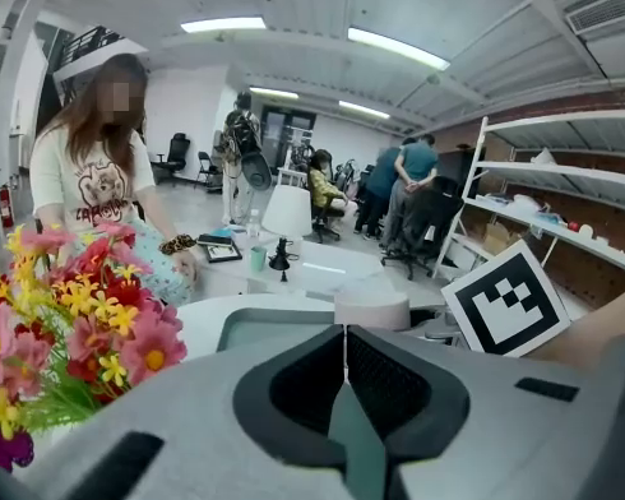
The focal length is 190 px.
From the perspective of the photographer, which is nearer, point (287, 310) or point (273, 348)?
point (273, 348)

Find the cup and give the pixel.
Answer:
(371, 302)

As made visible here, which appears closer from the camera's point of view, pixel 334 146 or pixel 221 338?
pixel 221 338

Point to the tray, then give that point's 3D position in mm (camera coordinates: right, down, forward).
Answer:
(271, 329), at (-65, 123, 290)

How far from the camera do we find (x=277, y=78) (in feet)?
12.250

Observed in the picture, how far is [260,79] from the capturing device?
3769 millimetres

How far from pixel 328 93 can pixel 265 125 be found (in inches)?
77.51

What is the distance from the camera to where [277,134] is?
484.9 cm

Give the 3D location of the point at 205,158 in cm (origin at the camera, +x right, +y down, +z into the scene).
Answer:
(-237.4, -192.0, 375.3)

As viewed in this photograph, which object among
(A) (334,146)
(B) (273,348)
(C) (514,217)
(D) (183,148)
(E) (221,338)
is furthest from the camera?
(A) (334,146)

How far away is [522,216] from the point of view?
961 millimetres

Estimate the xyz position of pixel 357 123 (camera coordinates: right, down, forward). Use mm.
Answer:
(1124, -3383, 4383)

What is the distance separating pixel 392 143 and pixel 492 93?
9.704ft

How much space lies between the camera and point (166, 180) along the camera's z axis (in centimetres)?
391.5

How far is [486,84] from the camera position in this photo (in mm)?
1544

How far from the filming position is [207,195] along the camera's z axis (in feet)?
11.898

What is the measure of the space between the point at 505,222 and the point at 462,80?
2.375 meters

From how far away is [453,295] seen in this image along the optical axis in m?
0.110

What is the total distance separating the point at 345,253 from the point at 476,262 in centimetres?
210.5
